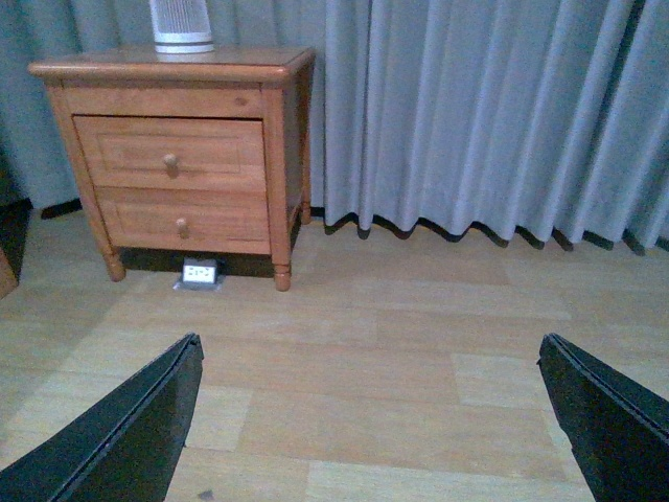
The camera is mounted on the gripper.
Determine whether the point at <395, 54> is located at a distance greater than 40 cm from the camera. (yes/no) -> Yes.
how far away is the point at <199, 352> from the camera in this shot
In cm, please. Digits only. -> 10.0
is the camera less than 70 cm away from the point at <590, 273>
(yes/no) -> No.
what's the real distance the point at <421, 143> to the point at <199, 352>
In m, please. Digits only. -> 1.019
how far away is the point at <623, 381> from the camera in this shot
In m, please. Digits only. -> 0.081
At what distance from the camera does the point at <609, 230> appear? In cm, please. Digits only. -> 106.0
